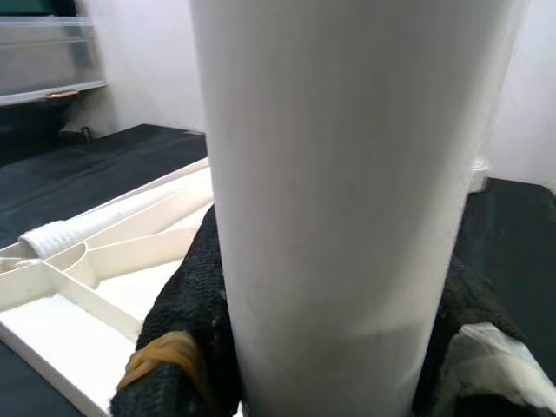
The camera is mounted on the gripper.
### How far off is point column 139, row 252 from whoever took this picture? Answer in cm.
Around 31.1cm.

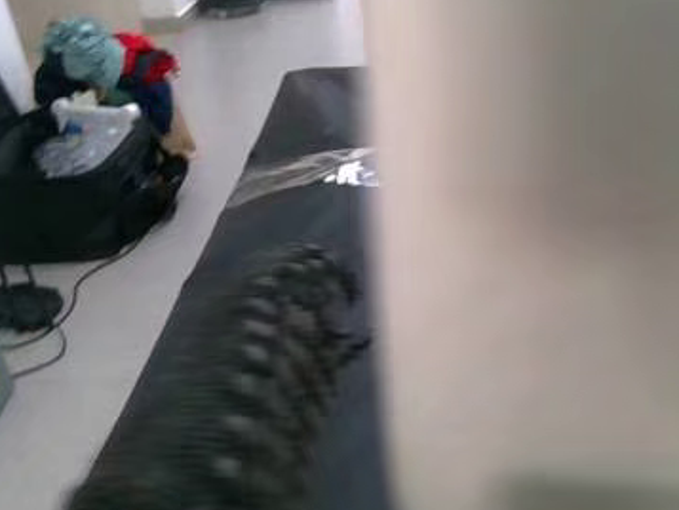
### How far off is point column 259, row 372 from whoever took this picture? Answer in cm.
Around 7.1cm.

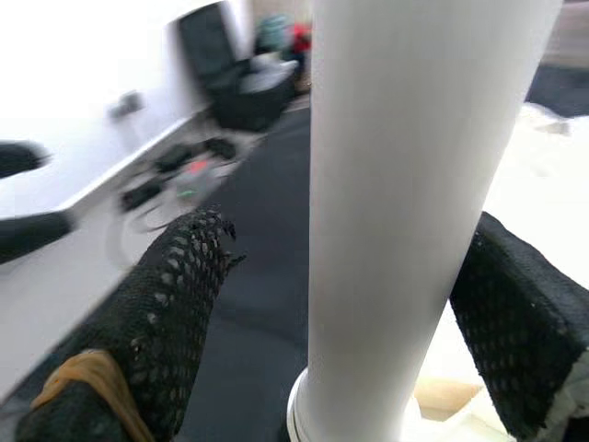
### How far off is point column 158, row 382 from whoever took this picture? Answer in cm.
Around 6.1cm.

